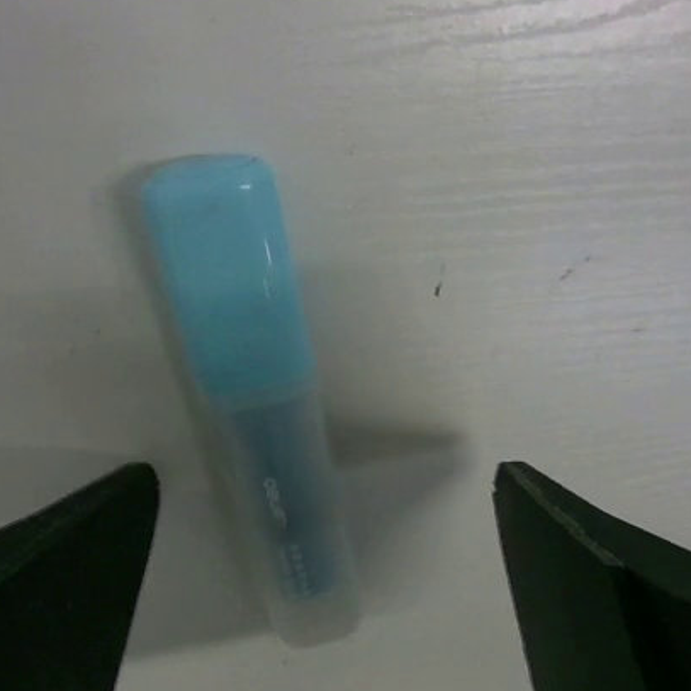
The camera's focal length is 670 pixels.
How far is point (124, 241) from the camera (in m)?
0.13
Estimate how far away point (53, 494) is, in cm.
15.2
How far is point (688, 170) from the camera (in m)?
0.14
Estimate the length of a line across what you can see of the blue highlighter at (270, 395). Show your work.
True size ≈ 2.3 cm
Endpoints: (210, 409), (316, 386)
Size in the image = √((316 - 210)² + (409 - 386)²) = 108 px
